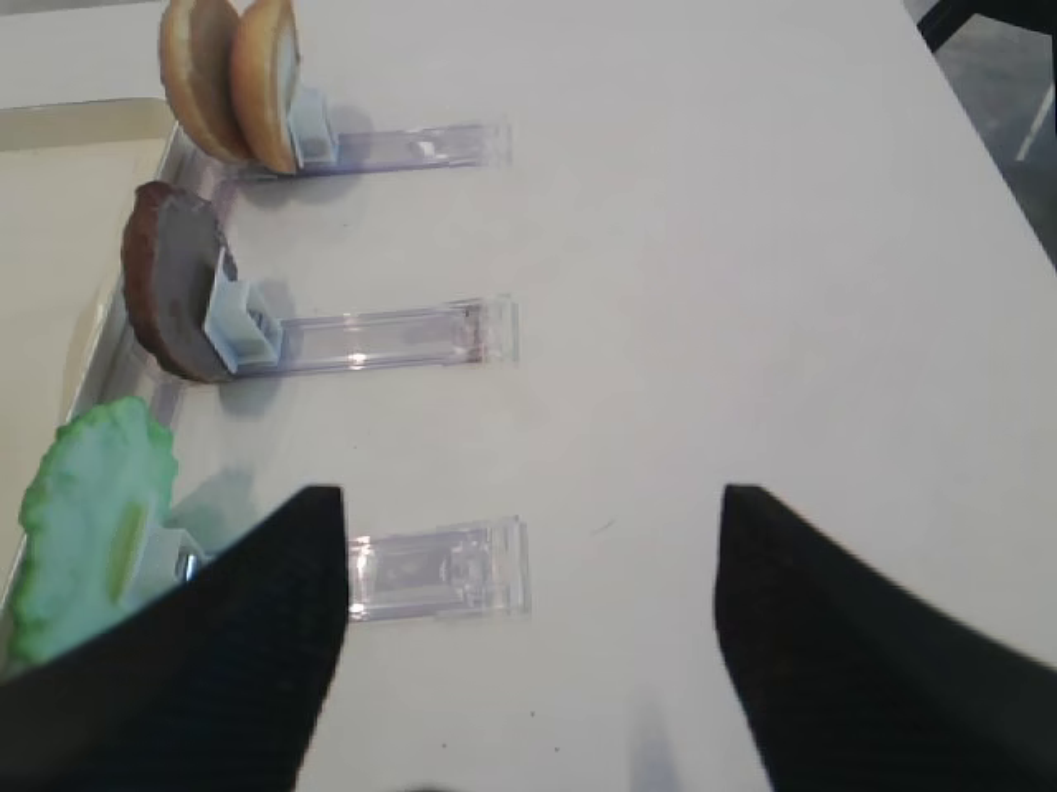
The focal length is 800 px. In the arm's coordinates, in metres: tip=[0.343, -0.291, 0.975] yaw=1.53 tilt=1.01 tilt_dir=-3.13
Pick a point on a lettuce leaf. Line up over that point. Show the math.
Lettuce leaf: at (91, 513)
Going straight down, the gripper lands at: (576, 779)
Error right in the image: about -0.160 m
Error up in the image: about 0.072 m
Image right, in the arm's axes = (cos(yaw), sin(yaw)) = (cos(1.53), sin(1.53)) = (0.041, 0.999)
Image up, in the arm's axes = (-sin(yaw), cos(yaw)) = (-0.999, 0.041)
Move = error right * image right + error up * image up = -0.160 * (0.041, 0.999) + 0.072 * (-0.999, 0.041) = (-0.078, -0.157) m
Goal = tip + move = (0.343, -0.291) + (-0.078, -0.157) = (0.265, -0.448) m
Distance to move = sqrt((-0.078)^2 + (-0.157)^2) = 0.175 m
Lined up to begin with (within 0.02 m)? 0.175 >= 0.02, so no
